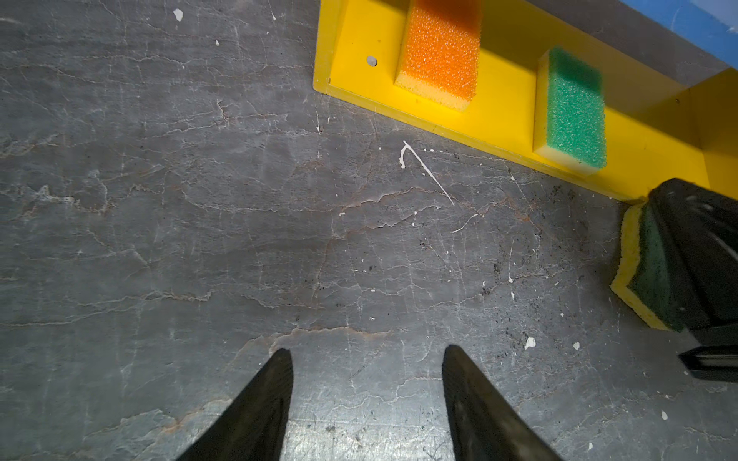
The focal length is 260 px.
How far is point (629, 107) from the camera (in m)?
0.319
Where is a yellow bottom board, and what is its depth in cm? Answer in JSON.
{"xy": [654, 152], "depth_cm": 31.4}
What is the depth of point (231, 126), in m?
0.194
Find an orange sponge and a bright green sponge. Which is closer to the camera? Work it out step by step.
Orange sponge: pixel (439, 55), depth ≈ 22.3 cm
Bright green sponge: pixel (570, 101), depth ≈ 25.6 cm
Comparison: 22.3 < 25.6
Answer: orange sponge
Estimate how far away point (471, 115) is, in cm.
24.5
